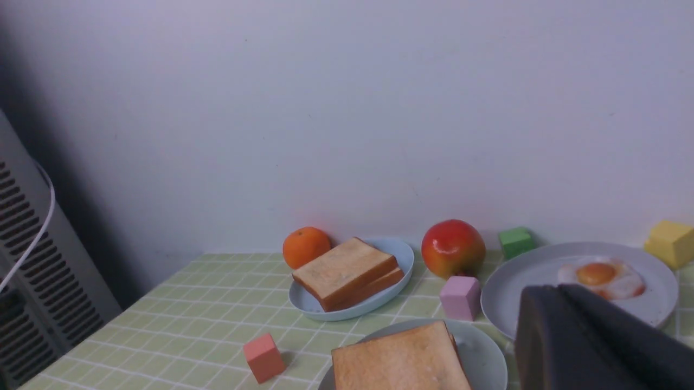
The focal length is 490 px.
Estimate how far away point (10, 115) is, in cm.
117.2
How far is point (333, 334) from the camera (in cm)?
61.9
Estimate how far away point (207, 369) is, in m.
0.647
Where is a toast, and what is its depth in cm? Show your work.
Position in the image: (408, 359)
Opposite edges: (332, 355), (457, 355)
Size in the image = 457 − 332 = 125 px
Physical size ≈ 12.5 cm
Depth = focal length × physical size ÷ size in the image = 490 × 12.5 ÷ 125 = 49.0 cm
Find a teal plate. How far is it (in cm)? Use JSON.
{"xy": [391, 245], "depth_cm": 74.5}
